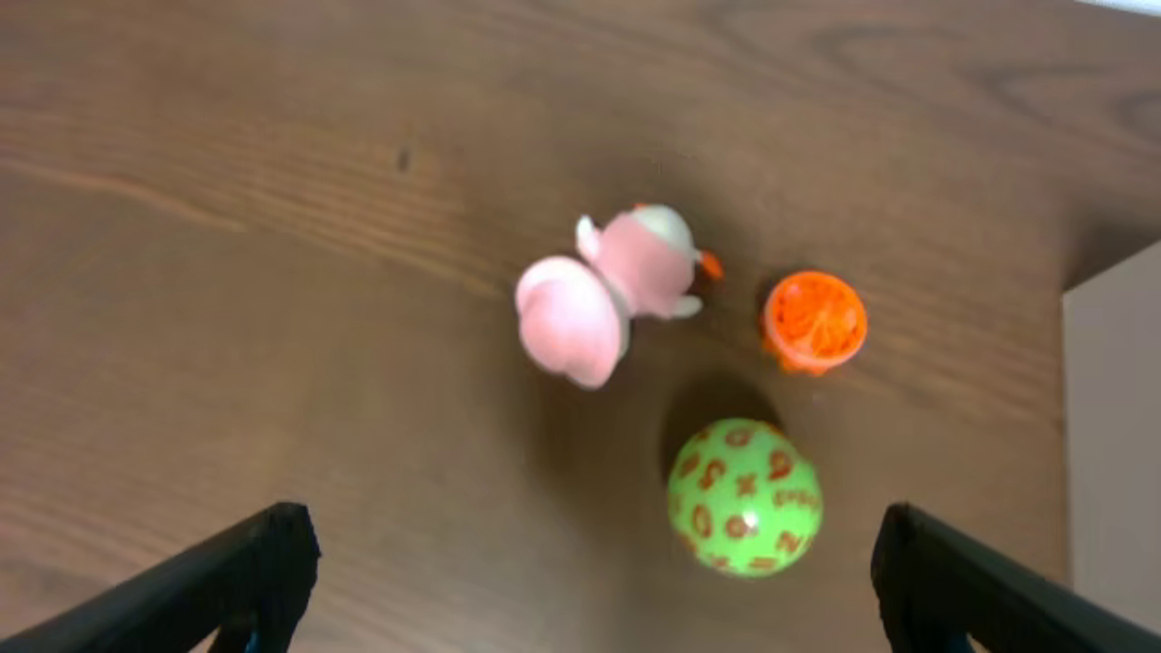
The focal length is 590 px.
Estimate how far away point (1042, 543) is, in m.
0.291
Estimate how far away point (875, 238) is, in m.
0.354
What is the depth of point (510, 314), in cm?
33.0
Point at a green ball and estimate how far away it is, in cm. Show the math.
Location: (744, 481)
Opposite edges: (686, 443), (799, 556)
Size in pixels = sqrt((799 - 686)^2 + (556 - 443)^2) = 160 px
True size ≈ 6.3 cm
Depth = focal length * true size / size in pixels = 590 * 6.3 / 160 = 23.2 cm
